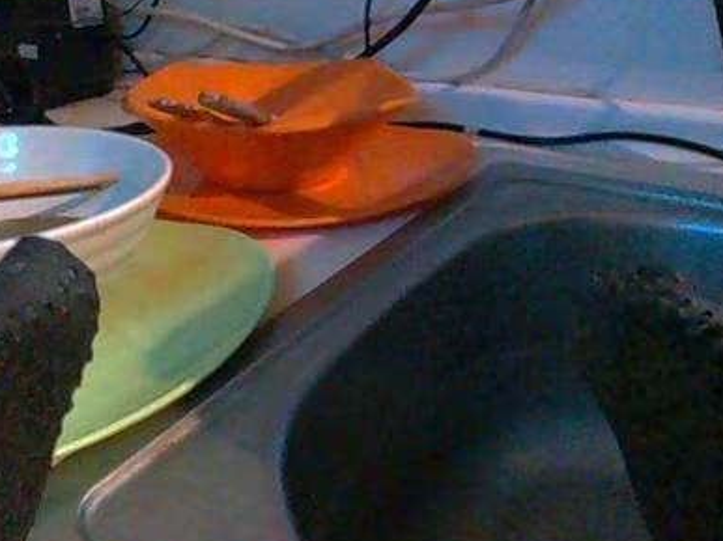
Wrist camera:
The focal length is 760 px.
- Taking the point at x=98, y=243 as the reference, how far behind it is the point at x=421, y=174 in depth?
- Approximately 21.1 cm
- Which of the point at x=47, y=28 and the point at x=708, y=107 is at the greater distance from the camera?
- The point at x=47, y=28
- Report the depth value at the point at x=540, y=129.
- Approximately 53.6 cm
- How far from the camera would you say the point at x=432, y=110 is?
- Approximately 56.9 cm
